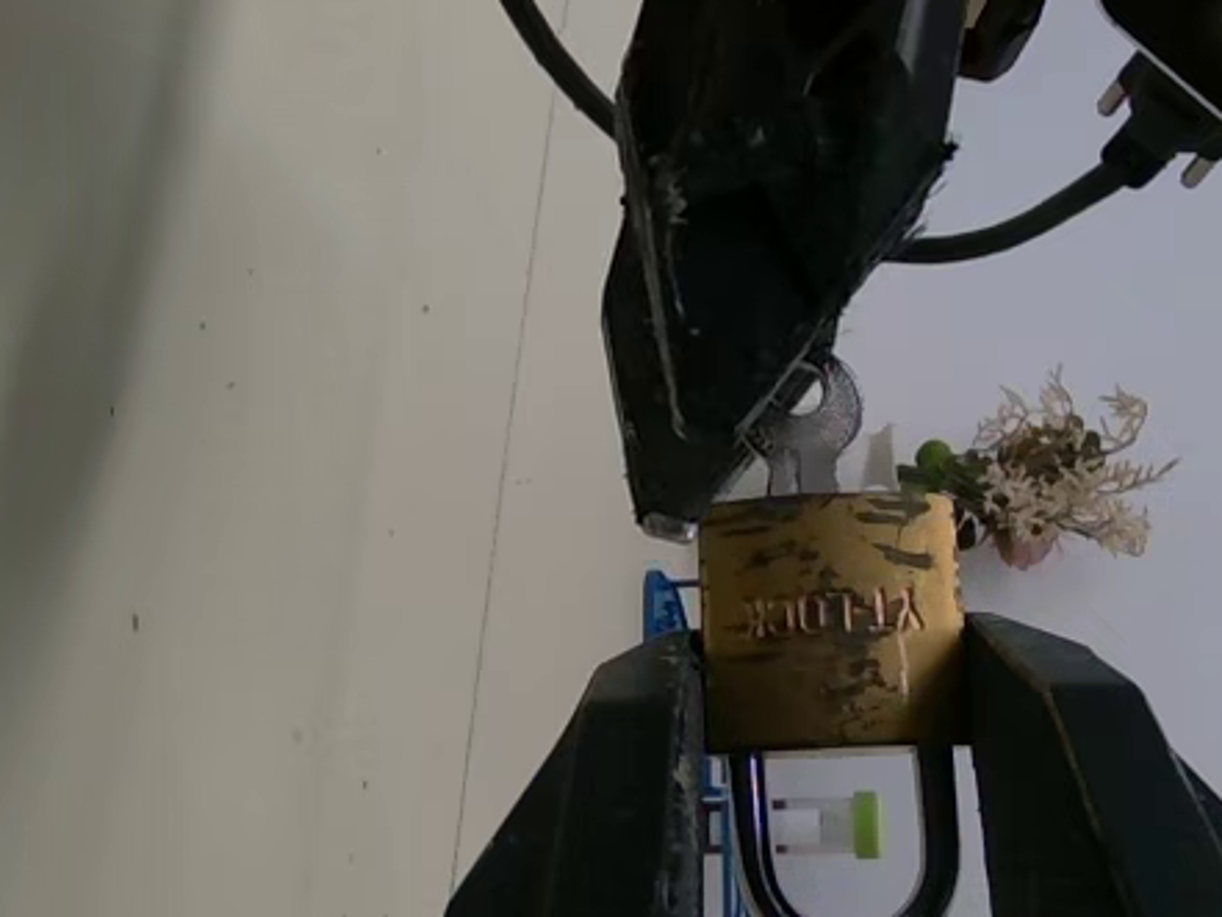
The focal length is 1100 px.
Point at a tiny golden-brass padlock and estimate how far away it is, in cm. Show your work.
Position in the image: (832, 616)
Edge pixels: (704, 626), (961, 617)
Size in pixels = sqrt((961 - 704)**2 + (626 - 617)**2) = 257 px
Real size ~ 2.3 cm
Distance from the camera = focal length * real size / size in pixels = 1100 * 2.3 / 257 = 9.8 cm
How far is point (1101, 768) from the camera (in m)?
0.071
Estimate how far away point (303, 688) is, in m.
0.264
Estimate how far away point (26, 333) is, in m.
0.182
